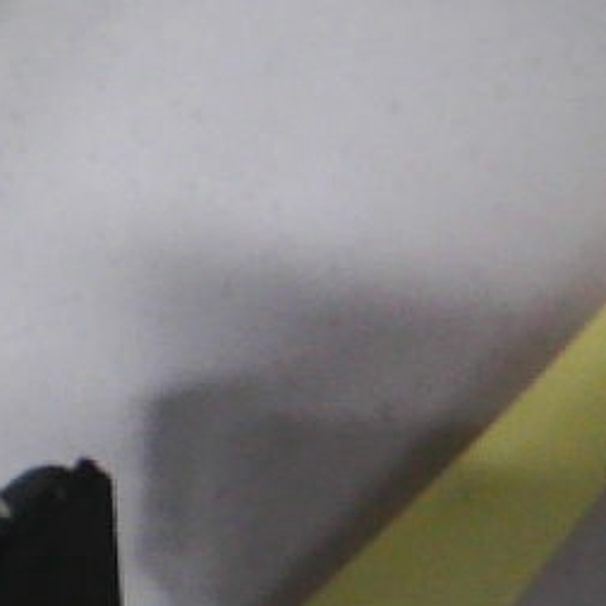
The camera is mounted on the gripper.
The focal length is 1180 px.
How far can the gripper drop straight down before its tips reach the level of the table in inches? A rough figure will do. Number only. 1
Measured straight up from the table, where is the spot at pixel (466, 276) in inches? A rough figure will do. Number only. 0
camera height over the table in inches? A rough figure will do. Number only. 5
